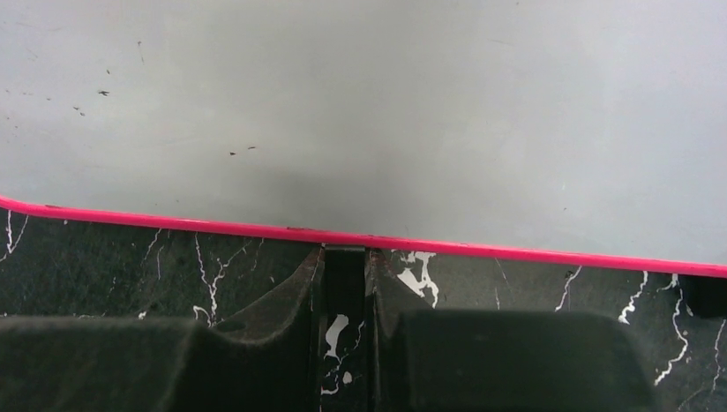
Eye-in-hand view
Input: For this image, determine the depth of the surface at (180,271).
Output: 6.3 inches
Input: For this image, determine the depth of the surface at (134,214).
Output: 5.1 inches
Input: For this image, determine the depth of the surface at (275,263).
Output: 6.2 inches
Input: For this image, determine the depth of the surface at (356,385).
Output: 6.1 inches
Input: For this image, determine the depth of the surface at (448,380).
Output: 1.2 inches
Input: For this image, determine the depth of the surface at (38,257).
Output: 6.3 inches
